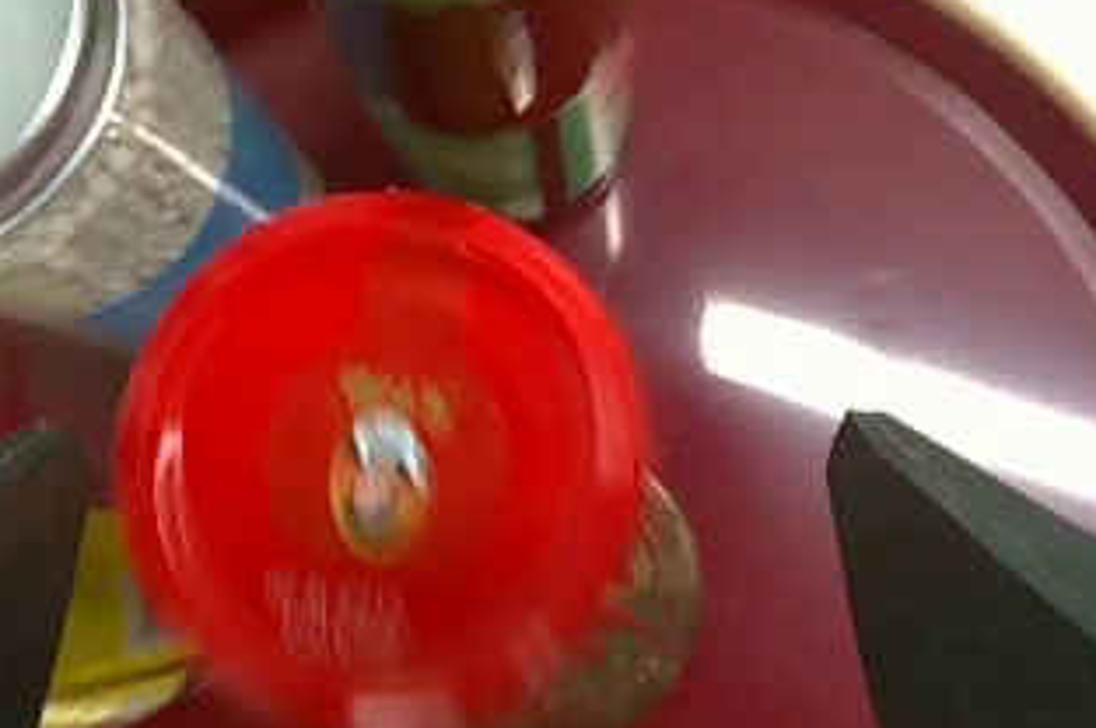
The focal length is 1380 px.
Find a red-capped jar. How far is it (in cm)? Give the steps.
Position in the image: (411, 533)
Edges: (145, 574), (644, 411)
Span in pixels = √((644 − 145)² + (574 − 411)²) = 525 px
Physical span ≈ 6.4 cm
Depth = focal length × physical span / span in pixels = 1380 × 6.4 / 525 = 16.8 cm
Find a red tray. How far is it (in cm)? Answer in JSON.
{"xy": [863, 211], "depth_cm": 30.5}
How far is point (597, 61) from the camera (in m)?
0.225
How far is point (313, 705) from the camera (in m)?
0.162
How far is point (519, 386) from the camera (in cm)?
16.8
